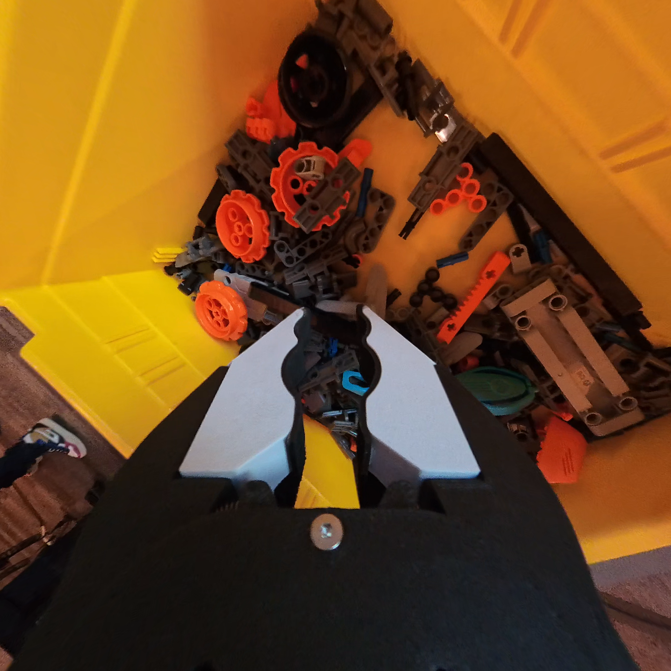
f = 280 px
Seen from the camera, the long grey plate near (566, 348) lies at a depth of 6 inches.
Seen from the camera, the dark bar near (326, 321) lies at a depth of 6 inches.
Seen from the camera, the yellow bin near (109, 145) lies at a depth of 4 inches.
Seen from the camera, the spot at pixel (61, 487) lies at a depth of 77 inches.
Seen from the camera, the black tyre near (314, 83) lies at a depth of 5 inches.
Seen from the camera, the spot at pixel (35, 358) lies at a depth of 5 inches.
